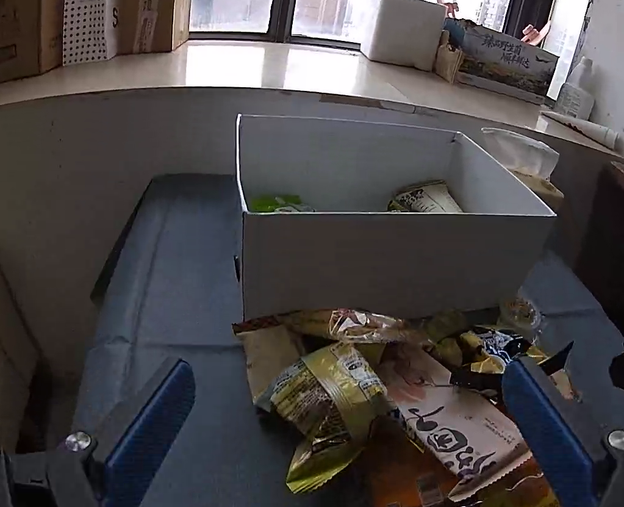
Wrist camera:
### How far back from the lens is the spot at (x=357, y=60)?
around 0.770 meters

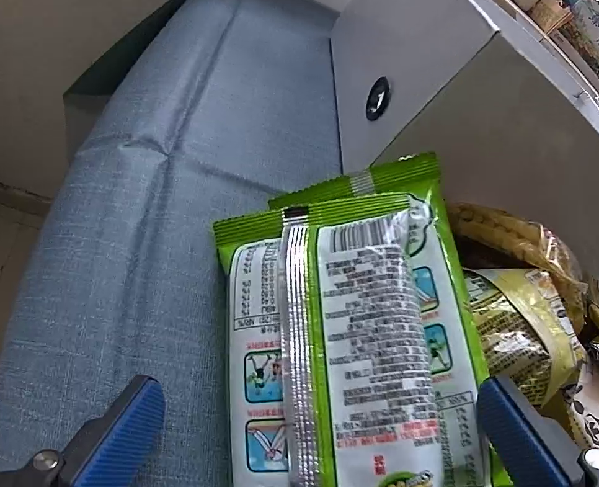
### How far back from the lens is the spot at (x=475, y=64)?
around 0.133 meters

